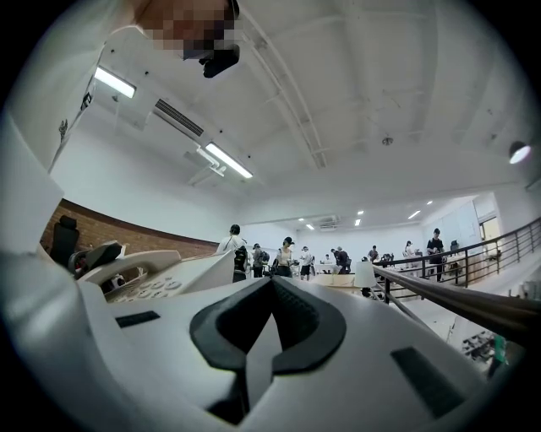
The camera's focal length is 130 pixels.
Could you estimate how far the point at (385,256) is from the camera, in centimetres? 408.8 centimetres.
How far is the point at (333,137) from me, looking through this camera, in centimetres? 236.7 centimetres.
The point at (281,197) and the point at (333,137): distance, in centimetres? 206.3 centimetres.
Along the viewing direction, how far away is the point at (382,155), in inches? 91.9 inches.
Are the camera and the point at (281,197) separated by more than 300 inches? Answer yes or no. No.
